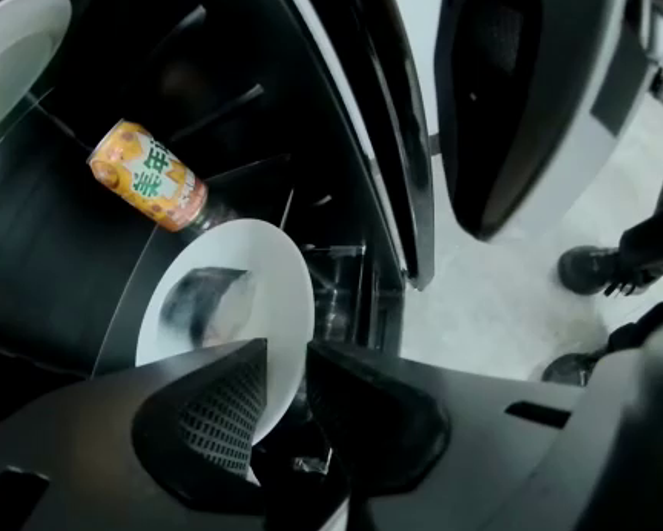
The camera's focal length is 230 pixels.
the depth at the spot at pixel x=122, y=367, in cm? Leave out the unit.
18.2
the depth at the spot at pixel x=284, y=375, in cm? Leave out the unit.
10.2
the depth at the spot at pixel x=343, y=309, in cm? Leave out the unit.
52.9
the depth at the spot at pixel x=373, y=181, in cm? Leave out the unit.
23.2
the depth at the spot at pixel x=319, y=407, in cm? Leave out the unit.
10.1
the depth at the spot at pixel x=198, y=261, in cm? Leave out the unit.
13.5
